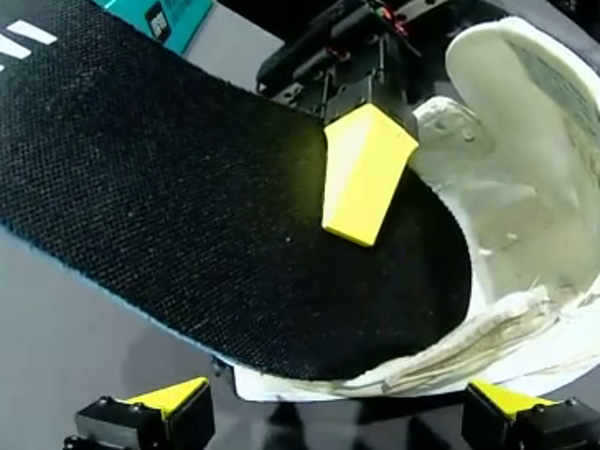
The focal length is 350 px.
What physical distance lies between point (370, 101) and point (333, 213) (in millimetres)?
36

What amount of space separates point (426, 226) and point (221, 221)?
0.279 ft

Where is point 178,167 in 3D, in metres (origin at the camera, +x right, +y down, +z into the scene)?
(-0.028, -0.014, 0.077)

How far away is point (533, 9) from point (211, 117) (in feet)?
1.937

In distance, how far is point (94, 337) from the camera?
0.222 meters

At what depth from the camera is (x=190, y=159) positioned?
0.079 meters

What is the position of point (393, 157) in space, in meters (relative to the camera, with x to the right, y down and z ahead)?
(0.029, -0.022, 0.105)

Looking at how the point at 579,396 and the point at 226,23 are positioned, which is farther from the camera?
the point at 226,23

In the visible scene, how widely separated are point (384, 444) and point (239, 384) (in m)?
0.084

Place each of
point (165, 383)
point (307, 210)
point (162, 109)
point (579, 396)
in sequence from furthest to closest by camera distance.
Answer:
point (165, 383), point (579, 396), point (307, 210), point (162, 109)

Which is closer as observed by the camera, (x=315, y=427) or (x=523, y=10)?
(x=315, y=427)

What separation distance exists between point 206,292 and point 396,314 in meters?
0.066

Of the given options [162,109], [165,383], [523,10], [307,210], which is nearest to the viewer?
[162,109]

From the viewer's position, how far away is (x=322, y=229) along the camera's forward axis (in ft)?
0.328

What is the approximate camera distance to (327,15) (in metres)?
0.137

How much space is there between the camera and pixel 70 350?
0.723 ft

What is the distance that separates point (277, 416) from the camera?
6.67 inches

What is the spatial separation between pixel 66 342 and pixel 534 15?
0.697 m

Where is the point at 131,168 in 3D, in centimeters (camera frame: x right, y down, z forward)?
(-3.7, -1.3, 7.0)

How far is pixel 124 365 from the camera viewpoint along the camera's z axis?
20.5cm

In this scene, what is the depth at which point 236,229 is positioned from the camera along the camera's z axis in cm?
8.2

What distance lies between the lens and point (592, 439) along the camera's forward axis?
46 mm

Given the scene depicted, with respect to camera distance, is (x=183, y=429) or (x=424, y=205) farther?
(x=424, y=205)
